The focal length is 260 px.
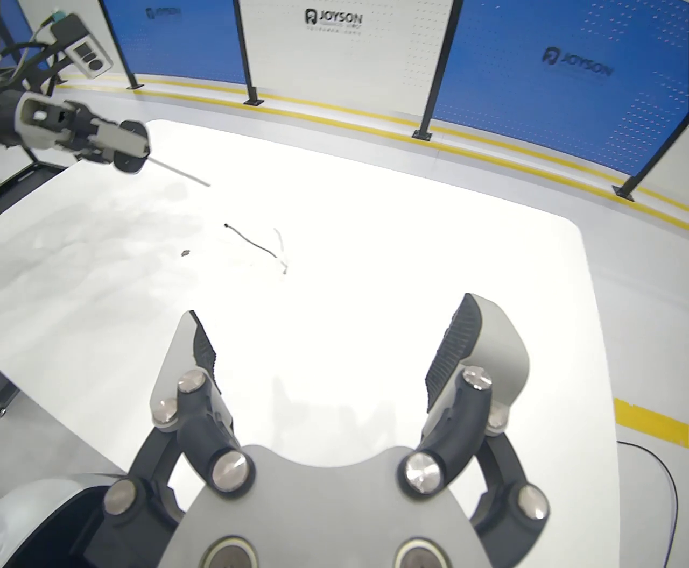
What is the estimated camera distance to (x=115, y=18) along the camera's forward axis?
1882mm

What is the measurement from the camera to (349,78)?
178.6 centimetres

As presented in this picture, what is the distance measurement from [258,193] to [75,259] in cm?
28.7

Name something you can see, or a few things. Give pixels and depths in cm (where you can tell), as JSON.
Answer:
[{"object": "tiny dark scrap", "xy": [185, 251], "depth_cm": 38.1}, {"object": "tie", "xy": [180, 174]}]

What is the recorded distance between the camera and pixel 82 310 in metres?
0.32

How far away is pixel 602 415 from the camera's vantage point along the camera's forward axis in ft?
0.85

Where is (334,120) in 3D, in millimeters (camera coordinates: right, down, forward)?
(23, -1302, 2005)

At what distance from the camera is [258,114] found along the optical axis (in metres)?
2.18

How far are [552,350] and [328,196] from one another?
39.6 cm

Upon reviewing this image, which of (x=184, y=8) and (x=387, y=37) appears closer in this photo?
(x=387, y=37)

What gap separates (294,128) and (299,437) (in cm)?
230.8

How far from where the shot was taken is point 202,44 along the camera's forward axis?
6.238 feet

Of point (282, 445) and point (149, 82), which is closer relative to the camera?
point (282, 445)

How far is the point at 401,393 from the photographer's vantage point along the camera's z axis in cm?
27.1

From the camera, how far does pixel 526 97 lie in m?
1.57

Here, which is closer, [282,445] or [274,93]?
[282,445]

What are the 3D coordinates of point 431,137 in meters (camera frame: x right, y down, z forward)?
(0.772, -1.142, 1.943)

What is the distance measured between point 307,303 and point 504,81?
2155 mm
